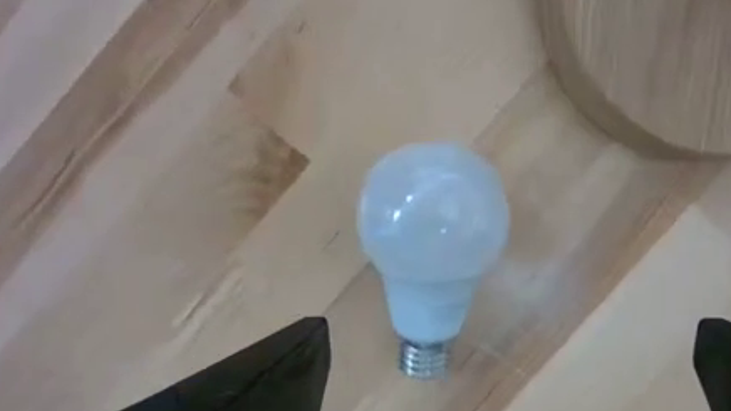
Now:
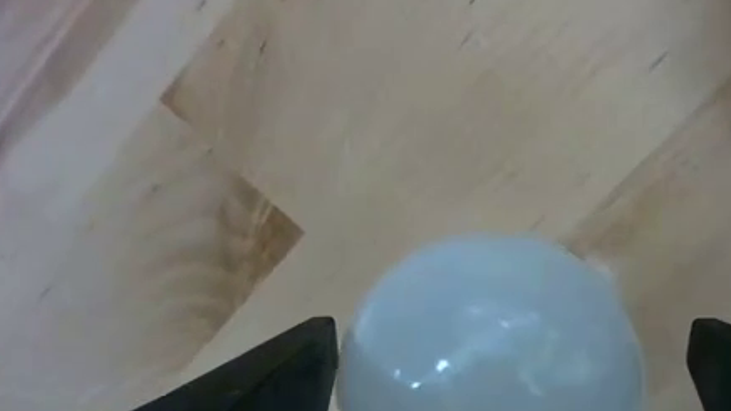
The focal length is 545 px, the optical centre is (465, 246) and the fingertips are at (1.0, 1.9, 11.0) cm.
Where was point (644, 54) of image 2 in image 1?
[495, 57]
